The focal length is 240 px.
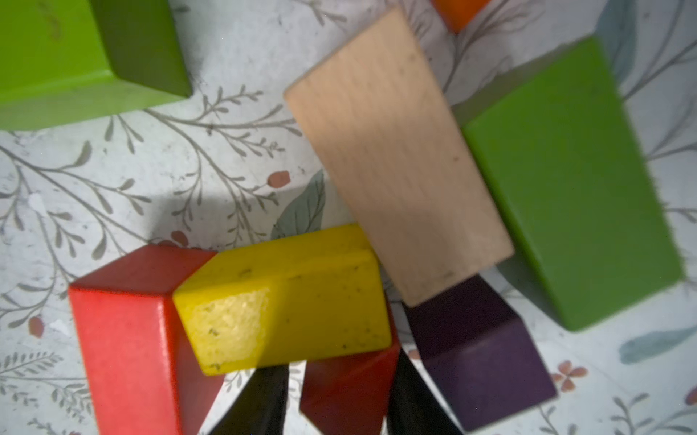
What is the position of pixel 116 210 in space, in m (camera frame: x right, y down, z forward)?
(-0.085, -0.001, 0.094)

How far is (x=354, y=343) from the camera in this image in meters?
0.07

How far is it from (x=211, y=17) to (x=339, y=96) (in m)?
0.06

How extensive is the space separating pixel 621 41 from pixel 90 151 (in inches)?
7.02

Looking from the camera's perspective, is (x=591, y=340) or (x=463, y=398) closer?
(x=463, y=398)

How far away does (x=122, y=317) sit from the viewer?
2.82 inches

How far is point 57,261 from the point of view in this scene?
0.330 ft

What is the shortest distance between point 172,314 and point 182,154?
0.166 feet

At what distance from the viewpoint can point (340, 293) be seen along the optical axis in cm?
6.6

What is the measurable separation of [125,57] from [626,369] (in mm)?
201

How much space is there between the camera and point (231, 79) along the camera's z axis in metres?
0.08

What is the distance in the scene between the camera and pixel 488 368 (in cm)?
6.8

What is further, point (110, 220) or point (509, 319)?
point (110, 220)

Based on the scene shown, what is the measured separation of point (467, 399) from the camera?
7.1 cm

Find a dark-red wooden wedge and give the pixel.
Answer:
(346, 396)

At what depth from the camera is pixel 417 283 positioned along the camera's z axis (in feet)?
0.21

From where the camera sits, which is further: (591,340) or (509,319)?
(591,340)

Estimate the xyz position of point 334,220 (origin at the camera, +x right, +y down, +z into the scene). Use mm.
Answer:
(-1, 3, 91)
